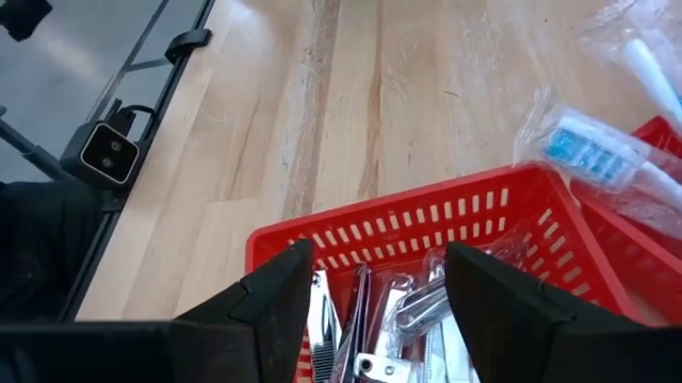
Which horizontal and vertical shift centers the end effector on the toothbrush located at (x=640, y=62), in cm?
Right: 12 cm / up: 6 cm
fingertips to the toothbrush located at (x=640, y=62), forward component along the gripper's axis only, in cm?
6 cm
